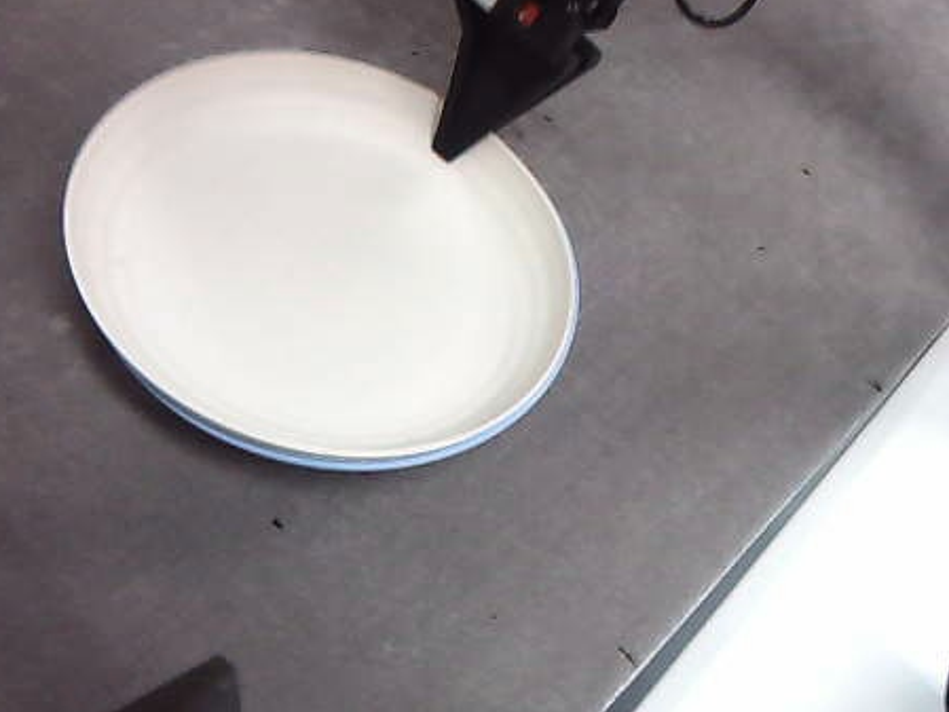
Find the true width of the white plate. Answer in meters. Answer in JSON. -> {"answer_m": 0.226}
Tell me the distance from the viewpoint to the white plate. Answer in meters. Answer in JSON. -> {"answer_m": 0.447}
